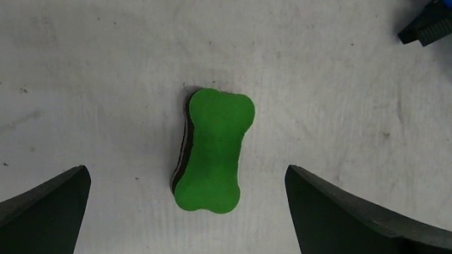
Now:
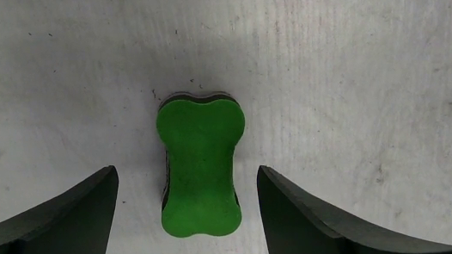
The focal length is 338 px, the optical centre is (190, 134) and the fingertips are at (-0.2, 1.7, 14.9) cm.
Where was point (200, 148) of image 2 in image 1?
[219, 130]
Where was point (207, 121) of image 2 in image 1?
[229, 108]
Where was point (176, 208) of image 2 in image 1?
[190, 182]
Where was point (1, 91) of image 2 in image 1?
[58, 59]
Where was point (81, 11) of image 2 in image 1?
[144, 11]
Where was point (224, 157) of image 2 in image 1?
[236, 140]
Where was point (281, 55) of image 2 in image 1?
[279, 76]
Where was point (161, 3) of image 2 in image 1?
[204, 20]
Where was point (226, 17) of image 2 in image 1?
[246, 41]
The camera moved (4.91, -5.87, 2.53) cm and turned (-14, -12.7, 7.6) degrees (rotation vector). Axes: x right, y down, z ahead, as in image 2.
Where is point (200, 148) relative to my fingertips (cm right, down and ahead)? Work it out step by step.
Match in image 1: (219, 130)
Lens distortion: small
Without the rotation = (219, 130) rotated by (14, 12.7, -7.6) degrees = (293, 34)
Shift in y = 34 - 148 = -114 px
Pixels from centre = 34 - 134 = -100 px
Depth = (focal length × move down - pixels from centre × move ahead) / shift = (338 × (-5.87) - (-100) × 2.53) / (-114) = (-1984.06 - (-253)) / (-114) = -1731.06 / (-114) = 15.2 cm
Right of the camera = (x - centre x) × depth / focal length = (200 - 190) × 15.2 / 338 = 0.4 cm
Down from the camera = (y - centre y) × depth / focal length = (148 - 134) × 15.2 / 338 = 0.6 cm
Offset = (right, down, depth) - fingertips = (0.4, 0.6, 15.2) - (-0.2, 1.7, 14.9) = (0.6, -1.1, 0.3) cm
Between the fingers? maybe
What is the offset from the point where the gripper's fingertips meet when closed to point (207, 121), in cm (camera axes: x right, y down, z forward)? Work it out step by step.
Match in image 1: (229, 108)
Lens distortion: small
Without the rotation = (229, 108) rotated by (14, 12.7, -7.6) degrees = (303, 7)
Shift in y = 7 - 121 = -114 px
Pixels from centre = 7 - 134 = -127 px
Depth = (focal length × move down - pixels from centre × move ahead) / shift = (338 × (-5.87) - (-127) × 2.53) / (-114) = (-1984.06 - (-321.31)) / (-114) = -1662.75 / (-114) = 14.6 cm
Right of the camera = (x - centre x) × depth / focal length = (207 - 190) × 14.6 / 338 = 0.7 cm
Down from the camera = (y - centre y) × depth / focal length = (121 - 134) × 14.6 / 338 = -0.6 cm
Offset = (right, down, depth) - fingertips = (0.7, -0.6, 14.6) - (-0.2, 1.7, 14.9) = (0.9, -2.3, -0.3) cm
Between the fingers? no
